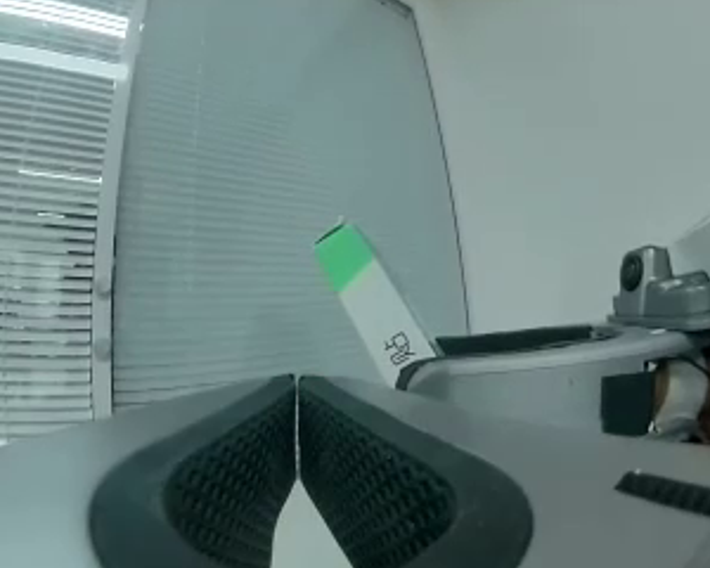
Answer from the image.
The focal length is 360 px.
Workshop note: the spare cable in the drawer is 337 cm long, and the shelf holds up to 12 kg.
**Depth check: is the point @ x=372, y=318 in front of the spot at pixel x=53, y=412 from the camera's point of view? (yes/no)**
yes

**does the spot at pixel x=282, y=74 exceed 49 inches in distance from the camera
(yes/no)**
no

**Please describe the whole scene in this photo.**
Two dark, textured gripper fingers meet at the bottom of the view, and a slim green and white box-like item sticks up beyond them. To the right is some grey equipment with a dark rim. Behind it all are a pale wall, a frosted-looking panel and window blinds.

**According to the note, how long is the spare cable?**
The note says the spare cable is 337 cm long.

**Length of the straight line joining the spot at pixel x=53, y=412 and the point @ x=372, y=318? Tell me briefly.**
About 25.5 inches, straight-line.

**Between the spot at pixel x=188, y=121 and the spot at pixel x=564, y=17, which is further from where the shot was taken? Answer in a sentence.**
The spot at pixel x=564, y=17 is more distant.

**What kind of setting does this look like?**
An indoor room with blinds

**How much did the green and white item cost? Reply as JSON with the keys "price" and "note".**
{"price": null, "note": "The photo can't show what the item cost, so I can't tell."}

